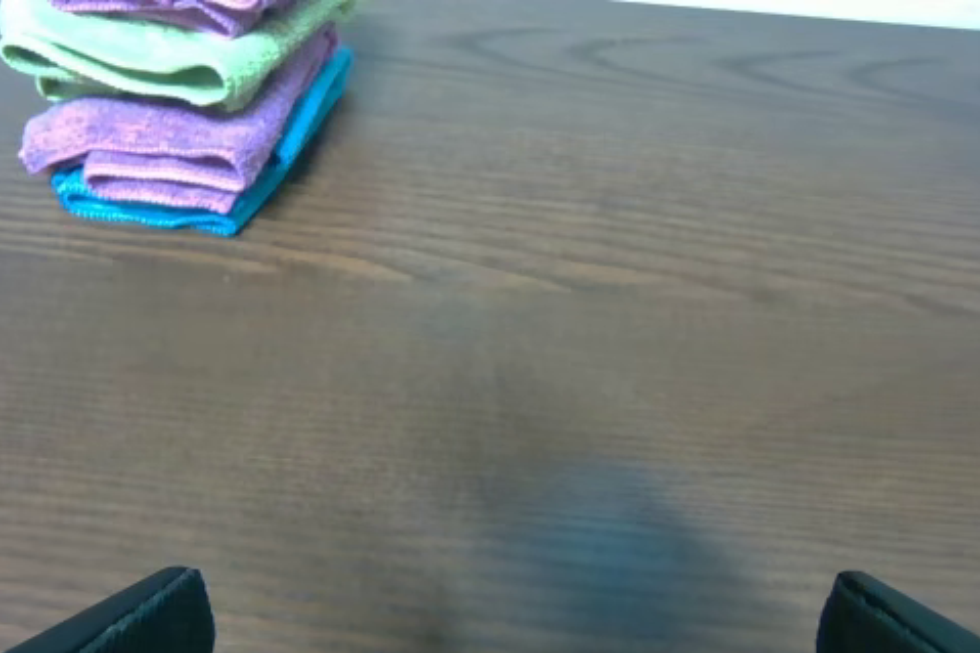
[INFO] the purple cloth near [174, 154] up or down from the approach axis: up
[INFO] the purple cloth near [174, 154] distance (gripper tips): 287 millimetres
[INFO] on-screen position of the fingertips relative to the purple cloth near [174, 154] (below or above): below
